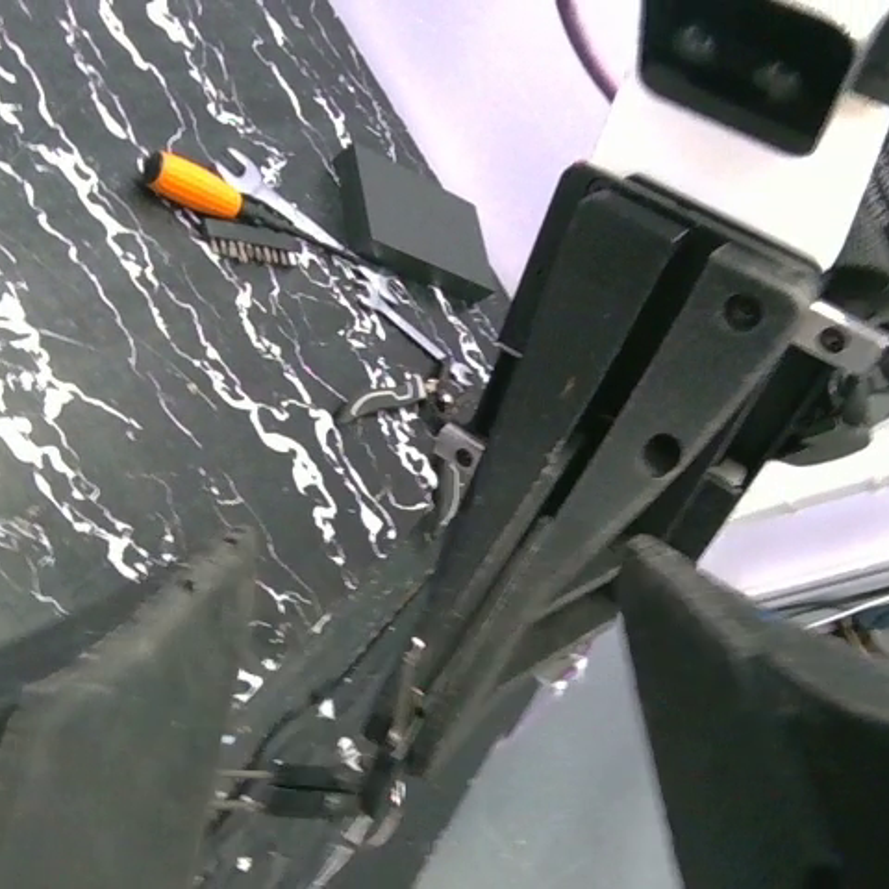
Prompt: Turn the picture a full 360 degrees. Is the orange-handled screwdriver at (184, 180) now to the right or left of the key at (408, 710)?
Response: left

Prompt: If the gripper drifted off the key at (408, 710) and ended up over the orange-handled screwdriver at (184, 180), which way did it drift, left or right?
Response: left

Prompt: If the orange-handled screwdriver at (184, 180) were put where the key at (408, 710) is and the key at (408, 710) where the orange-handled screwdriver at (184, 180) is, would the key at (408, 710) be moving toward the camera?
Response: no

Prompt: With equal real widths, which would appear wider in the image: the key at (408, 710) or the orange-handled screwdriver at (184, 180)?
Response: the key

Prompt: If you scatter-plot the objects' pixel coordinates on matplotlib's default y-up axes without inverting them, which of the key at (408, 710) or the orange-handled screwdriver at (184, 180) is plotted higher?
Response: the key

